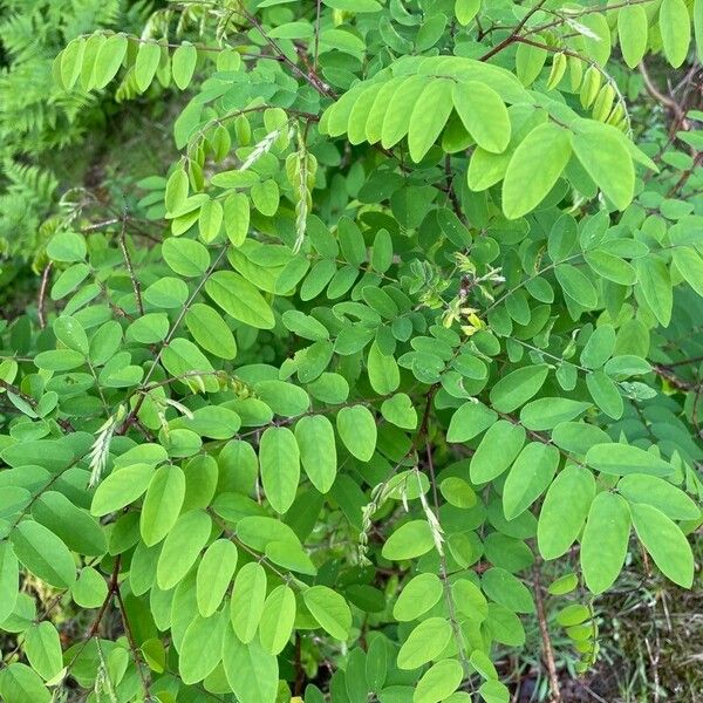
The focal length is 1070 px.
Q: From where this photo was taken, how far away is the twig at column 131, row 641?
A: I'd say 55.7 centimetres.
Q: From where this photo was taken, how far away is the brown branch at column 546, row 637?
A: I'd say 65.2 centimetres.
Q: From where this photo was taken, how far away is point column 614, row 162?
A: I'd say 43.8 centimetres.
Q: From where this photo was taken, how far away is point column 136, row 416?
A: I'd say 56.7 centimetres.
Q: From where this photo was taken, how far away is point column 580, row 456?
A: I'd say 49.1 centimetres.
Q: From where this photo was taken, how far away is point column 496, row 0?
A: I'd say 59.3 centimetres.
